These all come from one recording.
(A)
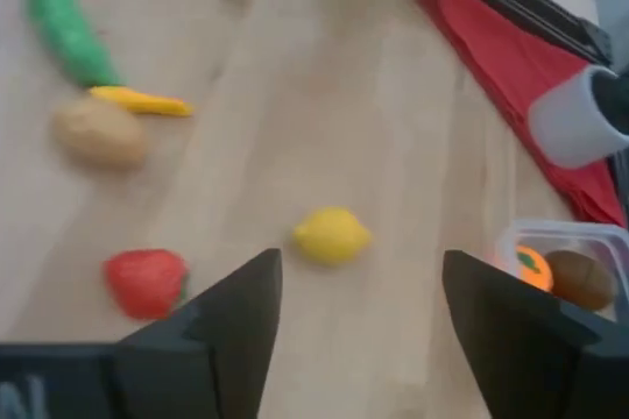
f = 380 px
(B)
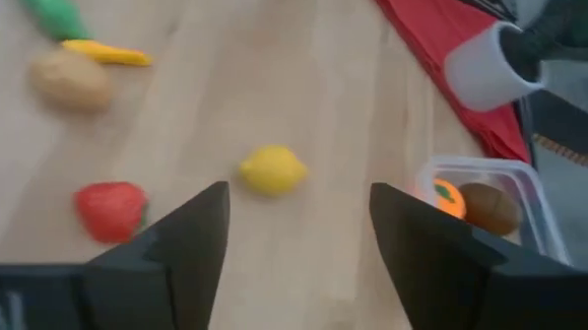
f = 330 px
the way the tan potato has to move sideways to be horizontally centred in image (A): right.
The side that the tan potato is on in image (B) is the left.
